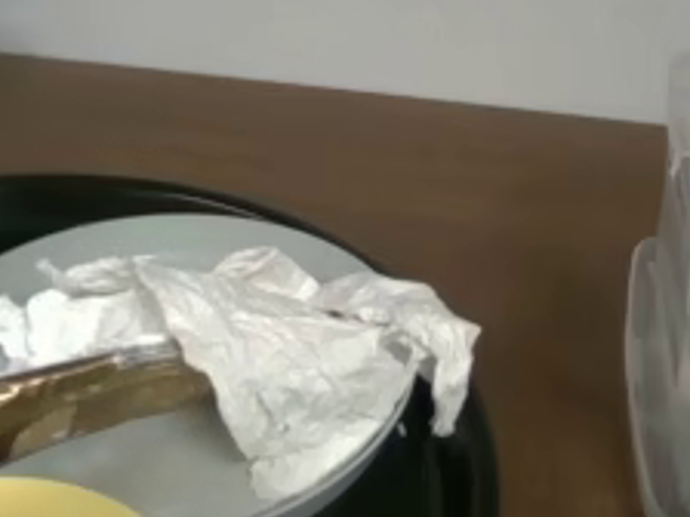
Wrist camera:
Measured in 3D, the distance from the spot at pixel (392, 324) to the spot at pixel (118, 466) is 0.104 m.
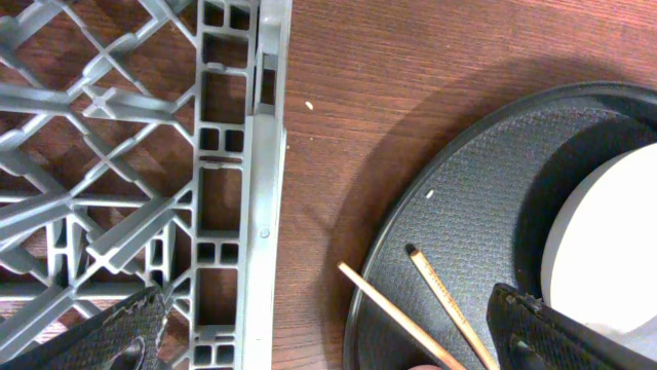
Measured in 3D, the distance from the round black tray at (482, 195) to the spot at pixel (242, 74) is 0.184 m.
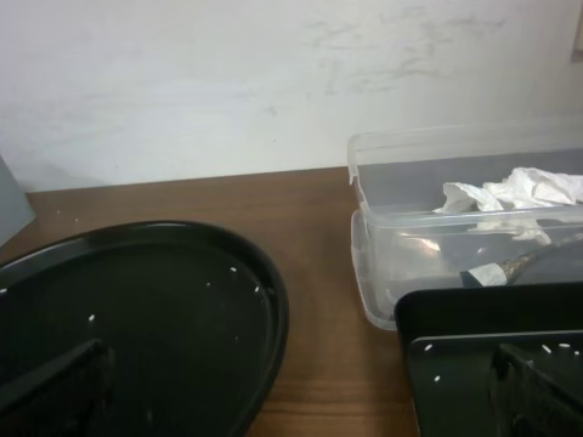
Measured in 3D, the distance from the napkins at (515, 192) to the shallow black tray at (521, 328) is 0.161 m.
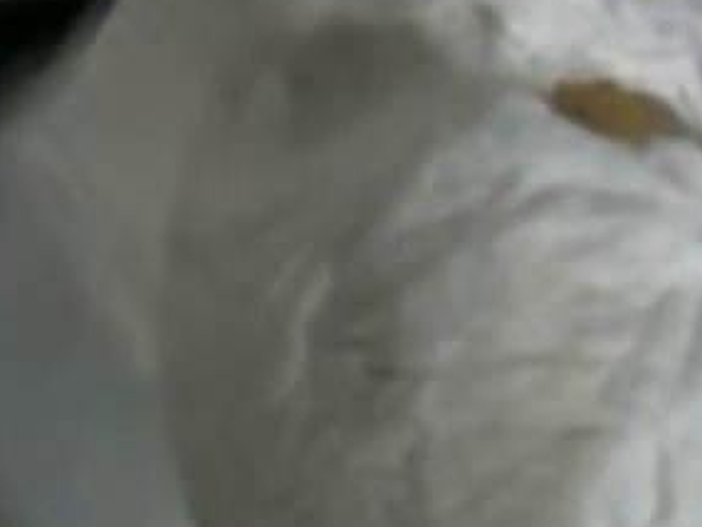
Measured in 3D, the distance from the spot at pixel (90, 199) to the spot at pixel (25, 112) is 0.020 m.
